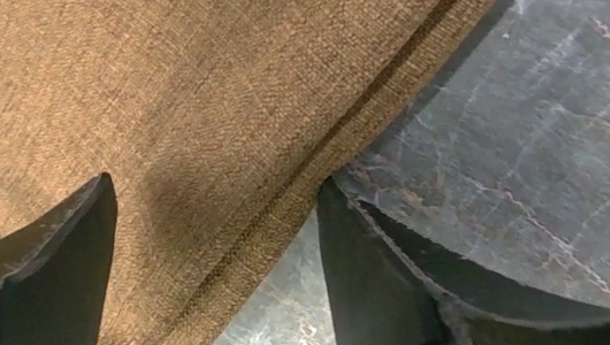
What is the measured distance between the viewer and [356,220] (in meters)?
0.114

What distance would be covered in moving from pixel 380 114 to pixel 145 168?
0.222 ft

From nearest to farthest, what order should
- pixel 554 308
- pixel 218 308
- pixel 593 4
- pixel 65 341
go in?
pixel 554 308 < pixel 65 341 < pixel 593 4 < pixel 218 308

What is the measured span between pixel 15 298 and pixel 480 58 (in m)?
0.109

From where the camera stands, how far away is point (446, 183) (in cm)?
14.7

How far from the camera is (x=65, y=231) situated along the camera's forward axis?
100 millimetres

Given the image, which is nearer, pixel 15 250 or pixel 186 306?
pixel 15 250

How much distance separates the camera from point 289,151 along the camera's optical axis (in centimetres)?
14.4

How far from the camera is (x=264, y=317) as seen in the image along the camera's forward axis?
0.568ft

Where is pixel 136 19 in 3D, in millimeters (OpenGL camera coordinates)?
(-46, 42, -152)

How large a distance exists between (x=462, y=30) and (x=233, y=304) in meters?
0.092

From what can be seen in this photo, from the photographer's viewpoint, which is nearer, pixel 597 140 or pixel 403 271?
pixel 403 271

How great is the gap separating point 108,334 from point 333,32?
0.369 ft

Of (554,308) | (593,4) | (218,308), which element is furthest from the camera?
(218,308)

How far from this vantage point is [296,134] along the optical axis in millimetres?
142

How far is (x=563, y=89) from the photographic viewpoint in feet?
0.441

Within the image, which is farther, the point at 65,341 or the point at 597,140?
the point at 597,140

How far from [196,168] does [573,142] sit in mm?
90

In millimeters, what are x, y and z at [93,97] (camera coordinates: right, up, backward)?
(-62, 22, -162)

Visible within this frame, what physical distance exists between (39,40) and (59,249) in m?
0.098

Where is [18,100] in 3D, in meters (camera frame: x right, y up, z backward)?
(-0.091, 0.023, -0.173)

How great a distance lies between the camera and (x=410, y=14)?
0.126 m

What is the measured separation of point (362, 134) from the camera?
14.1cm
